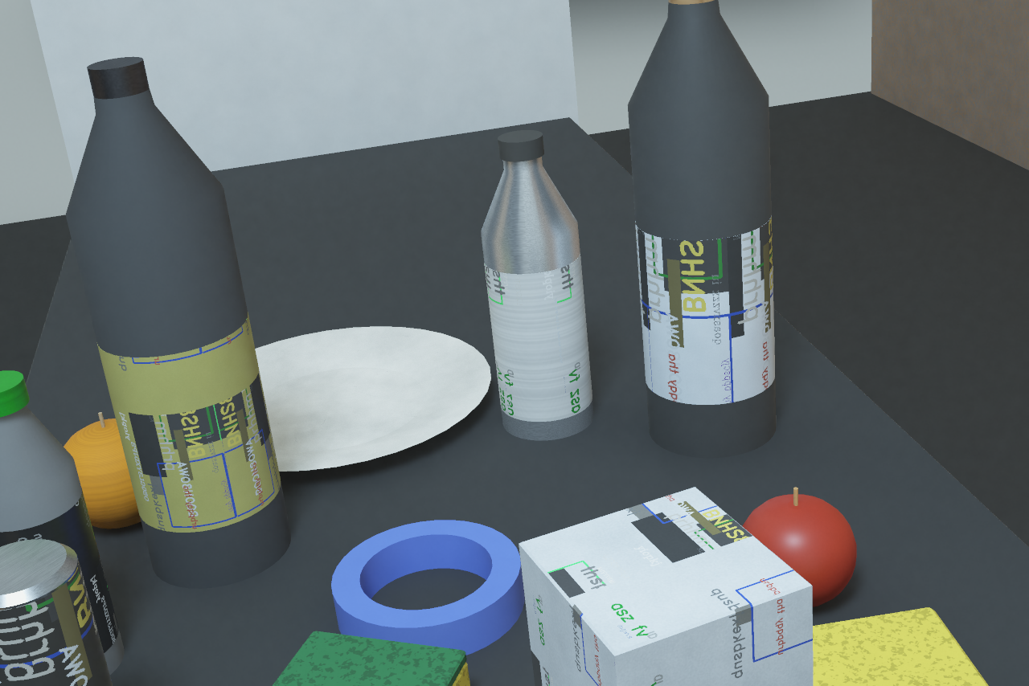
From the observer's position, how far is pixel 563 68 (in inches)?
67.90

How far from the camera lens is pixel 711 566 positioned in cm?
42.7

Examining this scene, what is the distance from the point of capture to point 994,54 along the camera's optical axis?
4.340 meters

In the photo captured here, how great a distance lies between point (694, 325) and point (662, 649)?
477 mm

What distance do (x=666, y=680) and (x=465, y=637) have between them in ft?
1.088

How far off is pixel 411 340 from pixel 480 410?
4.92 inches

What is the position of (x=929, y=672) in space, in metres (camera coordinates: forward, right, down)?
(0.617, 0.191, 0.152)

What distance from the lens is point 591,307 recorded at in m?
1.156

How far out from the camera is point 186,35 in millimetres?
1614

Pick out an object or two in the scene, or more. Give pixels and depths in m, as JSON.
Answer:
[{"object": "bottle", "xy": [536, 298], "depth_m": 0.898}]

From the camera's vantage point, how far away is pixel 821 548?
70.4 cm

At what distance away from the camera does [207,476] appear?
0.783m

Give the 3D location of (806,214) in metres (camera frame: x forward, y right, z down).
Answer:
(4.082, 0.891, -0.393)

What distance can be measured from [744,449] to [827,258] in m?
2.942

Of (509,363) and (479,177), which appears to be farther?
(479,177)

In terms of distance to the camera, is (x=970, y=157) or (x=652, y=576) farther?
(x=970, y=157)

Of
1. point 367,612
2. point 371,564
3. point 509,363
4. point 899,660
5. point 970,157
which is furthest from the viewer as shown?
point 970,157

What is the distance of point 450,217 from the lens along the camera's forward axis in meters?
1.420
